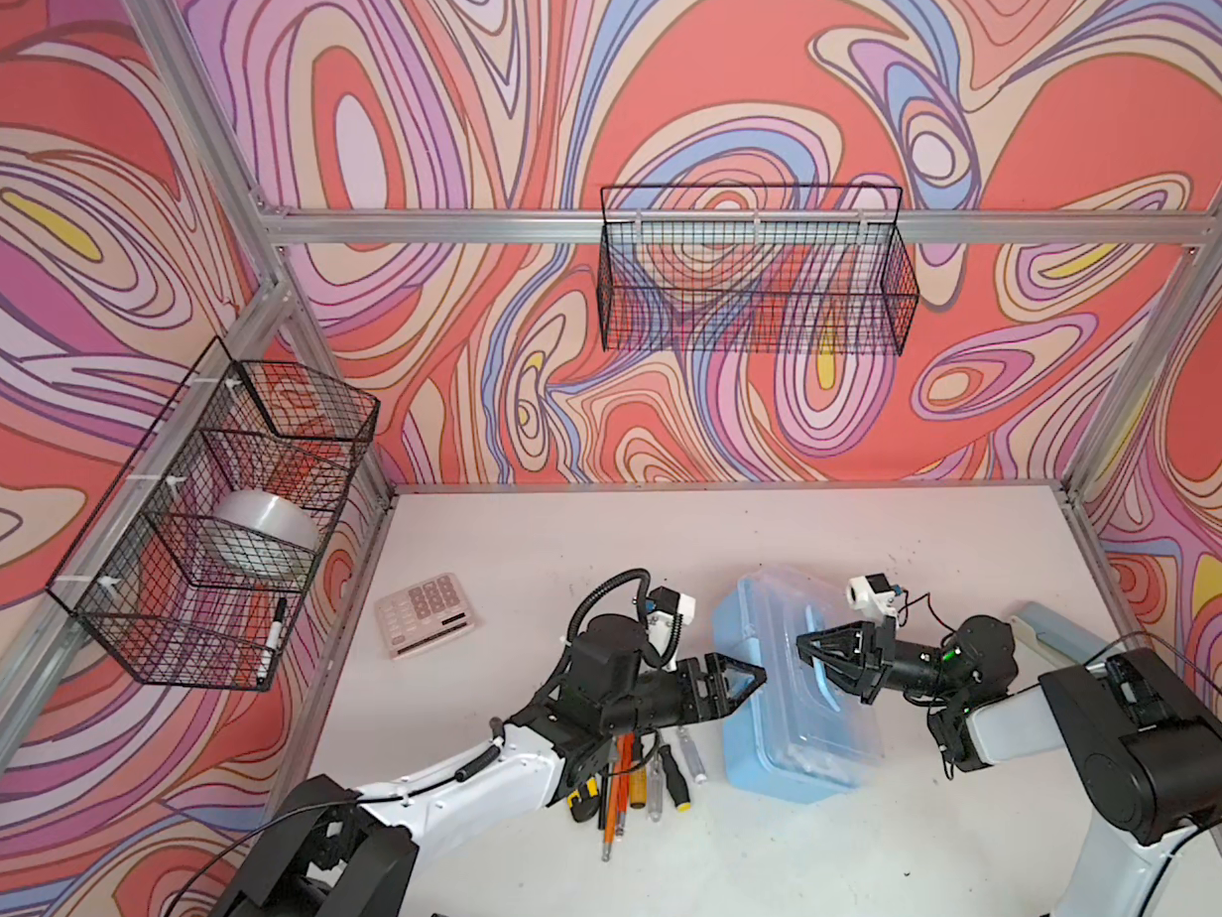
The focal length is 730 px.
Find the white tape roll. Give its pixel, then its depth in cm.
(270, 540), 71.3 cm
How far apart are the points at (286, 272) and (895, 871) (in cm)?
107.0
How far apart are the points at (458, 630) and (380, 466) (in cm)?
38.9
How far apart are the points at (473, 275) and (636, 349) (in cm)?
24.7
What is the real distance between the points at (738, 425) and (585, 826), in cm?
66.3
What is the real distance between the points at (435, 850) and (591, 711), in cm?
19.5
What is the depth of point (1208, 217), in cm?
91.8
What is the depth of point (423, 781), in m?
0.511
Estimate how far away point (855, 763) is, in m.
0.823
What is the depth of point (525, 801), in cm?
59.8
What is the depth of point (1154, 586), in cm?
107.8
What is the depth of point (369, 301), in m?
1.011
